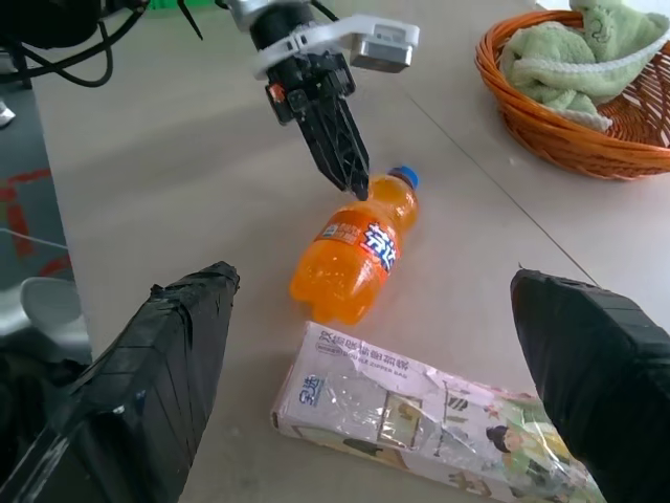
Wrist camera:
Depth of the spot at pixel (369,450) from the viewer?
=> about 228 mm
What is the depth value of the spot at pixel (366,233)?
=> about 287 mm
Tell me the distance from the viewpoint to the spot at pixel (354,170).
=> about 292 mm
